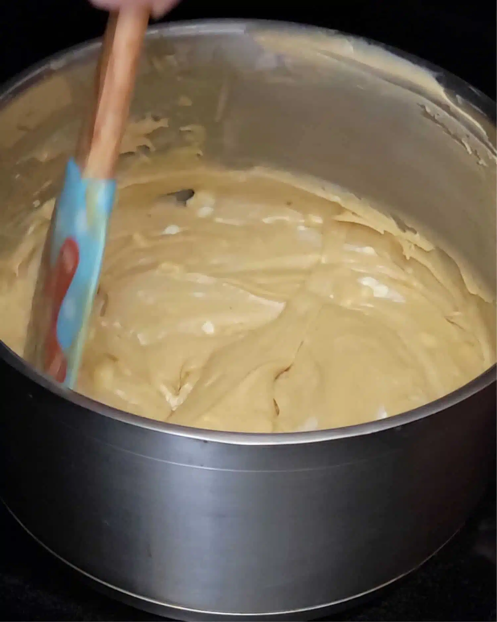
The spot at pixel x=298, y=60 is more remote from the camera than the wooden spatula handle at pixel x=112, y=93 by 12.2 centimetres.
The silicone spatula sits 53.6 centimetres from the camera.
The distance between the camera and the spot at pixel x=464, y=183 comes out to 64.9 centimetres.
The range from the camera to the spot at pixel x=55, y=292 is 54.7 centimetres.
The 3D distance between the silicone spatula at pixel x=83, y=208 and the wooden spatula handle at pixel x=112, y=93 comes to 5.3 centimetres.
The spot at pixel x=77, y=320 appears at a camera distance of 54.4 centimetres.
